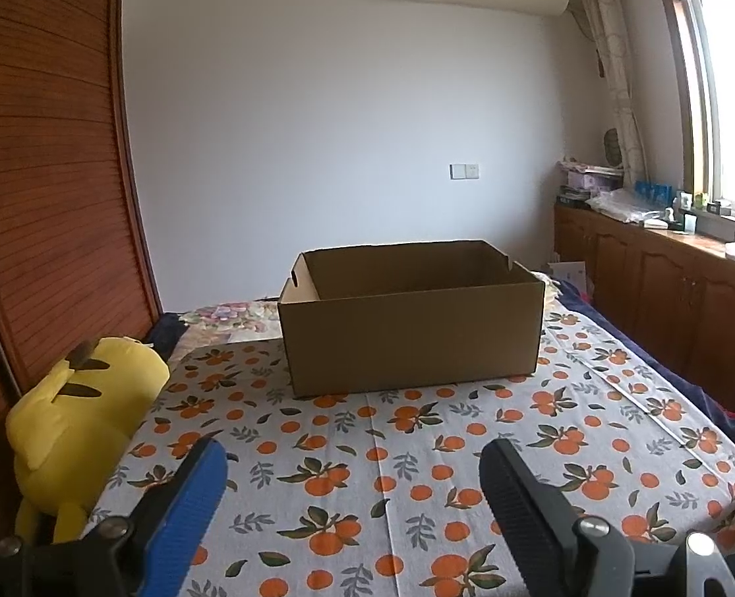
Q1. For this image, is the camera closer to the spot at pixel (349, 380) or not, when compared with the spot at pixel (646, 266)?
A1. yes

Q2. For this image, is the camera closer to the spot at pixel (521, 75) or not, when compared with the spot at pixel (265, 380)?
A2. no

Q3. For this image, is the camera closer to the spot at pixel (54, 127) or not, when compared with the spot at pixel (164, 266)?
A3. yes

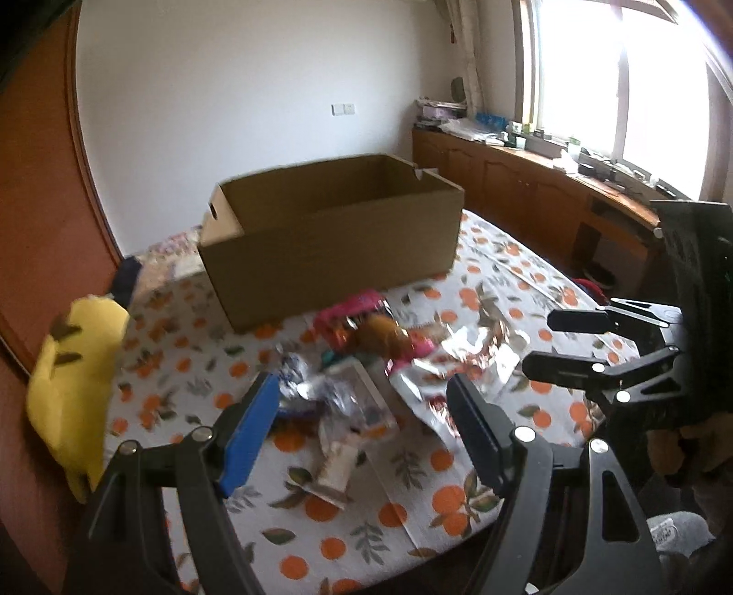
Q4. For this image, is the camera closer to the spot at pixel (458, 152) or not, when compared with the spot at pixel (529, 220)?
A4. no

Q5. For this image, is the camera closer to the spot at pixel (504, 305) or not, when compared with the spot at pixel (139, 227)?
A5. yes

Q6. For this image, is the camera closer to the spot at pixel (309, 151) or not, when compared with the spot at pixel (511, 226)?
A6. no

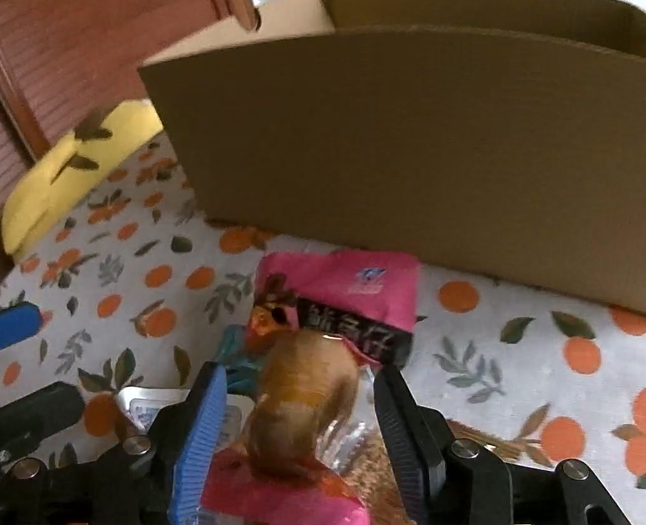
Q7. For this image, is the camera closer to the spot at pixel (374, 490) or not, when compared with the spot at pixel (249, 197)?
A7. yes

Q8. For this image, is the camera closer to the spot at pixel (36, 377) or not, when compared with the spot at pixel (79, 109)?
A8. yes

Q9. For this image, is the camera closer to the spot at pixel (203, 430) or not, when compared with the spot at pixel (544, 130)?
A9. yes

